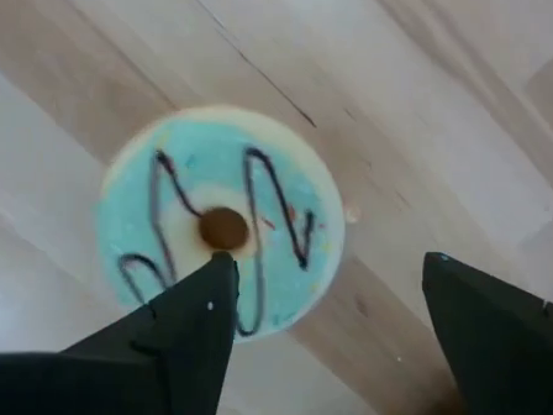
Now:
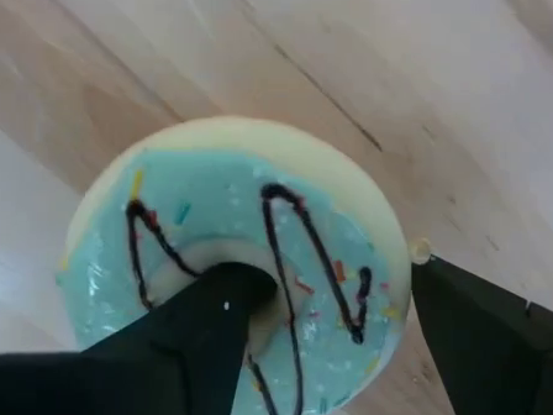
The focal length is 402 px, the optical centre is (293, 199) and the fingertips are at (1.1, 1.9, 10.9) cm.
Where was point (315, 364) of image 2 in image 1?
[272, 285]
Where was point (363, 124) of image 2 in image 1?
[303, 109]
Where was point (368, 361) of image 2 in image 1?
[311, 283]
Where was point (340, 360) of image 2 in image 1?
[291, 281]
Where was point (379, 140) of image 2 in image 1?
[314, 120]
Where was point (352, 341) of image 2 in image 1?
[300, 267]
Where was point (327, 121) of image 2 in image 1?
[277, 107]
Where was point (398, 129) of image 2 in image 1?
[327, 112]
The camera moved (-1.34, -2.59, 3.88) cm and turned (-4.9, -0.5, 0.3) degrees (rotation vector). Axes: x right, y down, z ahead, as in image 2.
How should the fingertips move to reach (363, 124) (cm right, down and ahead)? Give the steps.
In image 1: (303, 109)
Lens distortion: small
Corrected for the turn = (303, 109) rotated by (4.9, 0.5, -0.3) degrees = (306, 72)
Disparity in x = 306 - 363 = -57 px
Pixels from centre = 306 - 293 = 13 px
Depth = (focal length * move right - pixels from centre * move ahead) / disparity = (402 * (-1.34) - 13 * 3.88) / (-57) = (-538.68 - 50.44) / (-57) = -589.12 / (-57) = 10.3 cm
Right of the camera = (x - centre x) * depth / focal length = (363 - 293) * 10.3 / 402 = 1.8 cm
Down from the camera = (y - centre y) * depth / focal length = (124 - 199) * 10.3 / 402 = -1.9 cm
From the fingertips = (right, down, depth) - fingertips = (1.8, -1.9, 10.3) - (1.1, 1.9, 10.9) = (0.7, -3.8, -0.6) cm
Between the fingers? no
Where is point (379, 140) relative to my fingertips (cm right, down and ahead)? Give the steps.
In image 1: (314, 120)
Lens distortion: small
Corrected for the turn = (314, 120) rotated by (4.9, 0.5, -0.3) degrees = (317, 83)
Disparity in x = 317 - 379 = -62 px
Pixels from centre = 317 - 293 = 24 px
Depth = (focal length * move right - pixels from centre * move ahead) / disparity = (402 * (-1.34) - 24 * 3.88) / (-62) = (-538.68 - 93.12) / (-62) = -631.8 / (-62) = 10.2 cm
Right of the camera = (x - centre x) * depth / focal length = (379 - 293) * 10.2 / 402 = 2.2 cm
Down from the camera = (y - centre y) * depth / focal length = (140 - 199) * 10.2 / 402 = -1.5 cm
From the fingertips = (right, down, depth) - fingertips = (2.2, -1.5, 10.2) - (1.1, 1.9, 10.9) = (1.1, -3.4, -0.7) cm
Between the fingers? no
